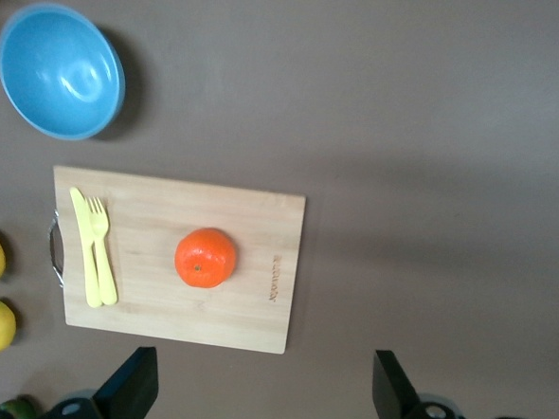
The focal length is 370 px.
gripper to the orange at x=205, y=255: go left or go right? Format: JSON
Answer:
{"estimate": "left"}
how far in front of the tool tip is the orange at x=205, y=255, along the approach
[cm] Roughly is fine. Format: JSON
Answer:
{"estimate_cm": 28}
